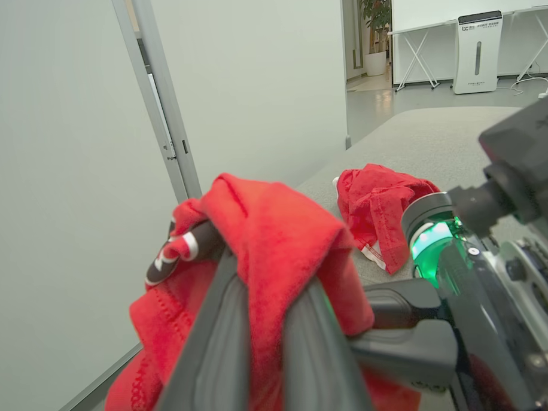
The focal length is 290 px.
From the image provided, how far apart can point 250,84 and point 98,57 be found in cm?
44.6

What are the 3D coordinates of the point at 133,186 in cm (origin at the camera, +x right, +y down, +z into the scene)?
(-31.2, -4.1, 63.4)

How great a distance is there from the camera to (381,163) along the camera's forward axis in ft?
2.35

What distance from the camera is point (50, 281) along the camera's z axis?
527 mm

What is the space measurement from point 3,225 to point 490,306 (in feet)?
2.08

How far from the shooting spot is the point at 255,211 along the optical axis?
81 mm

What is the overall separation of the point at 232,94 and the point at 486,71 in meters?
3.06

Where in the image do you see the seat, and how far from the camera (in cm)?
(441, 133), 85.6 cm

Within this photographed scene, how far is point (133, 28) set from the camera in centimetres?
57.8

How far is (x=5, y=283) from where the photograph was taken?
1.535 feet

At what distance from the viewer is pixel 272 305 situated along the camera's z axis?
68 millimetres

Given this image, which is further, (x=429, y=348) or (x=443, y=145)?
(x=443, y=145)

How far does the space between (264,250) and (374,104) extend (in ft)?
11.53

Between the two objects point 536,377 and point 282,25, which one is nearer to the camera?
point 536,377

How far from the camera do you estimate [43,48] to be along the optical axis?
1.506 feet

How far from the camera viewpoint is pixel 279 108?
1015mm

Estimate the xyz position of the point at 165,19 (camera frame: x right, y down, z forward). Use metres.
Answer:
(-0.246, -0.424, 0.632)

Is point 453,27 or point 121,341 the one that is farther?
point 453,27
